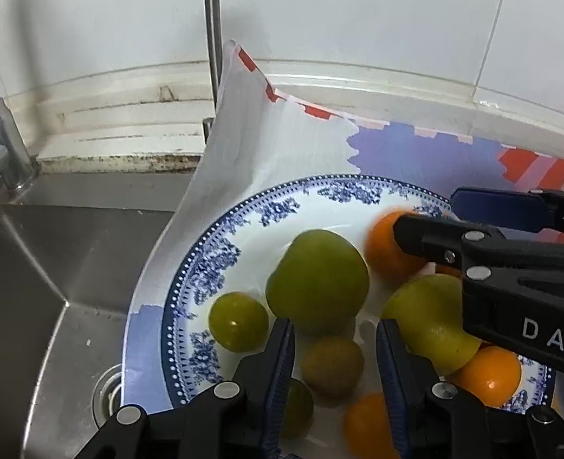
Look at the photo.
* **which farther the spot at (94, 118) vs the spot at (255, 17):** The spot at (94, 118)
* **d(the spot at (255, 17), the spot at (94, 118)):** 22 cm
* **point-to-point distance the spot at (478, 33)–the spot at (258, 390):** 32 cm
